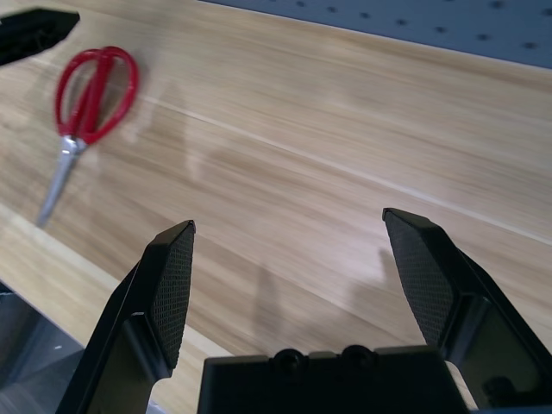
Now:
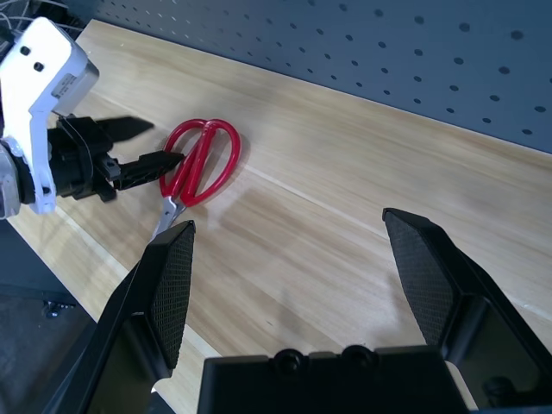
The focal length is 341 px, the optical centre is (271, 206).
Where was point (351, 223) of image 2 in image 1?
[249, 136]
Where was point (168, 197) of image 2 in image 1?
[66, 136]
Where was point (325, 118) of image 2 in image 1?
[218, 36]
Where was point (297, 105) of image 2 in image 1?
[190, 26]
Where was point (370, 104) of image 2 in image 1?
[261, 16]
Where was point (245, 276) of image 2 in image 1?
[151, 203]
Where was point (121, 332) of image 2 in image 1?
on the gripper
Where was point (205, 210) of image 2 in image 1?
[106, 145]
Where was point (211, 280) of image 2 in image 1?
[119, 213]
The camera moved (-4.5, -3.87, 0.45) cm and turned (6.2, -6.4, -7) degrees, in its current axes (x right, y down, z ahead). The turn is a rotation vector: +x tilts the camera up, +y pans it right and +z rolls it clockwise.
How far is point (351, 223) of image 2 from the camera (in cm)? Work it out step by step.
Same point in image 1: (249, 136)
Lens distortion: small
Corrected for the turn = (249, 136) rotated by (-6.2, 6.4, 7) degrees = (293, 174)
Disparity in x = 293 - 351 = -58 px
Pixels from centre = 293 - 271 = 22 px
Depth = (focal length * move right - pixels from centre * move ahead) / disparity = (341 * (-4.5) - 22 * 0.45) / (-58) = (-1534.5 - 9.9) / (-58) = -1544.4 / (-58) = 26.6 cm
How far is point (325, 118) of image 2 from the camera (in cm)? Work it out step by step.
Same point in image 1: (218, 36)
Lens distortion: small
Corrected for the turn = (218, 36) rotated by (-6.2, 6.4, 7) degrees = (276, 78)
Disparity in x = 276 - 325 = -49 px
Pixels from centre = 276 - 271 = 5 px
Depth = (focal length * move right - pixels from centre * move ahead) / disparity = (341 * (-4.5) - 5 * 0.45) / (-49) = (-1534.5 - 2.25) / (-49) = -1536.75 / (-49) = 31.4 cm
